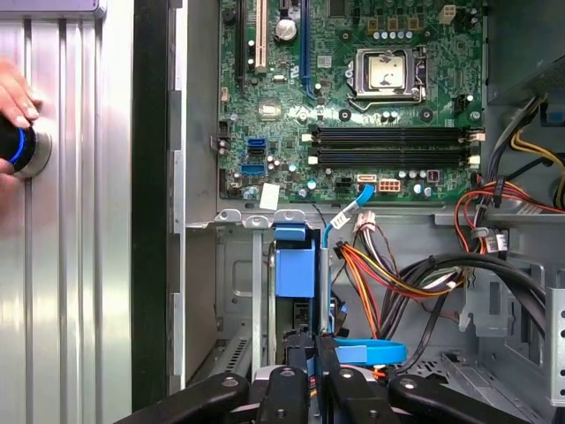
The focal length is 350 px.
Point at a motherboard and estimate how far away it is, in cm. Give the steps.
Position in the image: (346, 94)
Endpoints: (219, 100), (481, 102)
Size in the image = √((481 - 219)² + (102 - 100)²) = 262 px
Physical size ≈ 24.7 cm
Depth = focal length · physical size / size in the image = 350 · 24.7 / 262 = 33.0 cm
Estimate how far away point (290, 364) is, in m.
0.13
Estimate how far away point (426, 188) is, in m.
0.32
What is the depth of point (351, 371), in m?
0.12
